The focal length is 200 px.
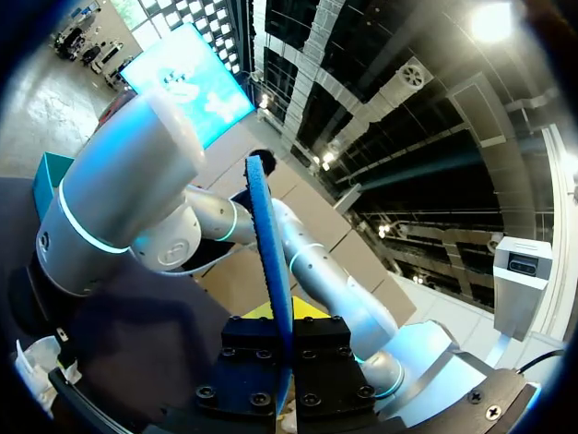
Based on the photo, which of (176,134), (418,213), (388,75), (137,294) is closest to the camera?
(176,134)

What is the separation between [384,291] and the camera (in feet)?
6.642

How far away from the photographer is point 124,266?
51.3cm

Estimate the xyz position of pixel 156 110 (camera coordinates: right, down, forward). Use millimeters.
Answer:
(-89, -72, 94)

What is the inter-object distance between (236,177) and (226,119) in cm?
95.5

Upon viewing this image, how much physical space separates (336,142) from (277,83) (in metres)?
3.325

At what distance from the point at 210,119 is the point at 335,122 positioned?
5.660 m

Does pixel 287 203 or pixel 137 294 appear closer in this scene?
pixel 137 294

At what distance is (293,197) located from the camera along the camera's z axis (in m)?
2.171

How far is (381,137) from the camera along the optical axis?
5.155 m

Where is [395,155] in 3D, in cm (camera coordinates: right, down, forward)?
(326.0, -189.3, 511.4)

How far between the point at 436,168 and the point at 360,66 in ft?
10.292

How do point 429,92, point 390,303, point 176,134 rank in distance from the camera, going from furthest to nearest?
1. point 429,92
2. point 390,303
3. point 176,134

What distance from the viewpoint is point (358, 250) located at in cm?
206.9

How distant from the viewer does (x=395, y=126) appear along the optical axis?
174.77 inches

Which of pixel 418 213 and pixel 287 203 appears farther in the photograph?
pixel 418 213

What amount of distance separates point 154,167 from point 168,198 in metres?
0.031

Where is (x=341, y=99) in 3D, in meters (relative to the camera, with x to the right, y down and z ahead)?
(1.434, -3.231, 4.513)

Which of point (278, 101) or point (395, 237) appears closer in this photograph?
point (278, 101)

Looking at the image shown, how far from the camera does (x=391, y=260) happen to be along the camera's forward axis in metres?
8.239

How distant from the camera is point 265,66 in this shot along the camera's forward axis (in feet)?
18.733

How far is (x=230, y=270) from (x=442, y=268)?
784.5 cm

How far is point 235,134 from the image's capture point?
2.376 m
